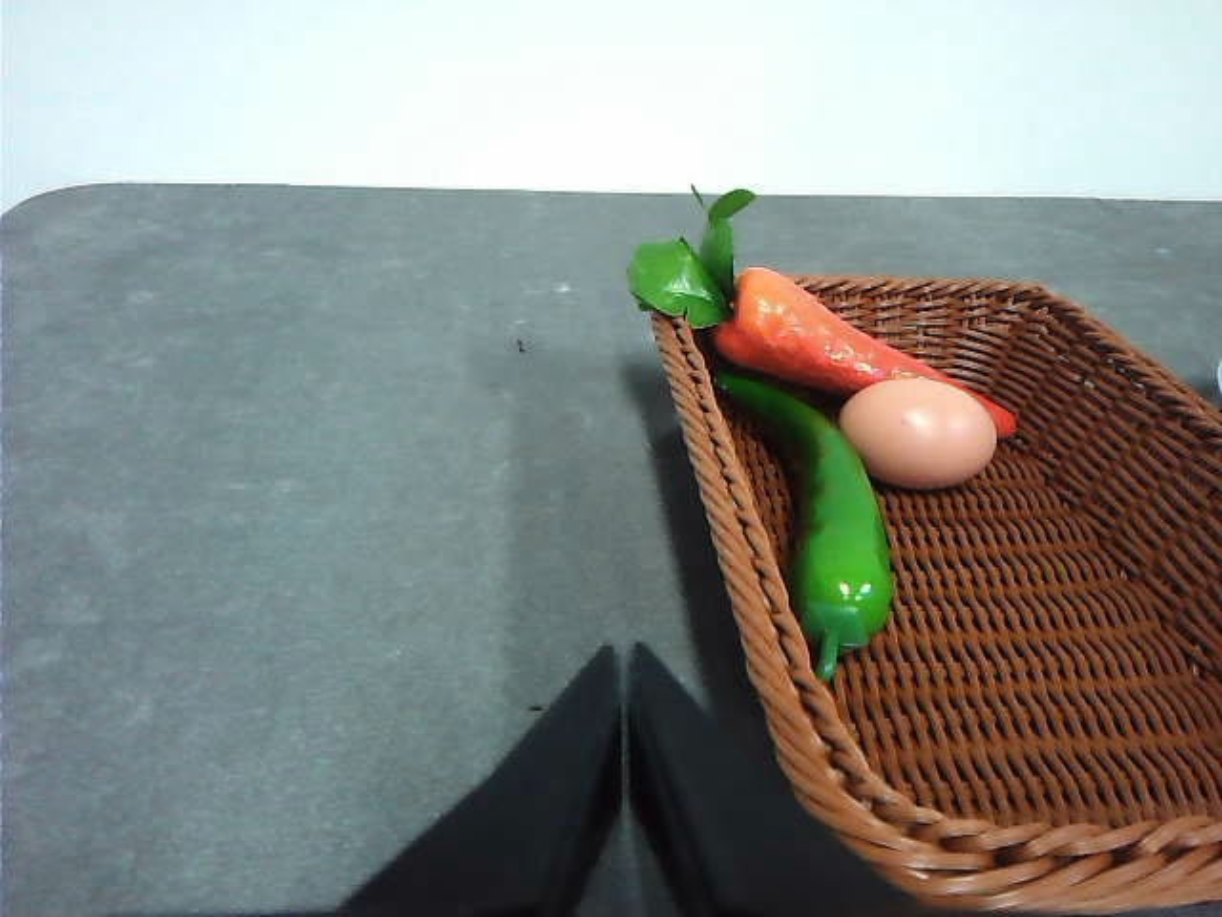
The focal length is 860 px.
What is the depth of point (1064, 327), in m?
0.386
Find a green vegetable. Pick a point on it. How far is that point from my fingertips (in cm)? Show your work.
Where the fingertips would meet: at (632, 668), depth ≈ 12.3 cm
Green vegetable: at (676, 281), depth ≈ 35.5 cm
Forward = object depth − fingertip depth = 35.5 − 12.3 = 23.2 cm
Right of the fingertips ≈ 2.0 cm
Down from the fingertips ≈ -10.3 cm
Total distance = √(forward² + right² + down²) = √(23.2² + 2.0² + (-10.3)²) = 25.5 cm
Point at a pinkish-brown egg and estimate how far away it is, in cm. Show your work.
Location: (923, 434)
Edge pixels: (844, 433), (995, 433)
Apparent size = 995 − 844 = 151 px
Actual size ≈ 5.8 cm
Distance = focal length × actual size / apparent size = 860 × 5.8 / 151 = 33.0 cm
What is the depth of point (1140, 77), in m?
0.719
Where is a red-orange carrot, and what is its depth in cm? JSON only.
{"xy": [783, 333], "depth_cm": 35.6}
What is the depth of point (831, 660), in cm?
25.3
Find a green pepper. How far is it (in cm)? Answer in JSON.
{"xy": [842, 587], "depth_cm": 25.7}
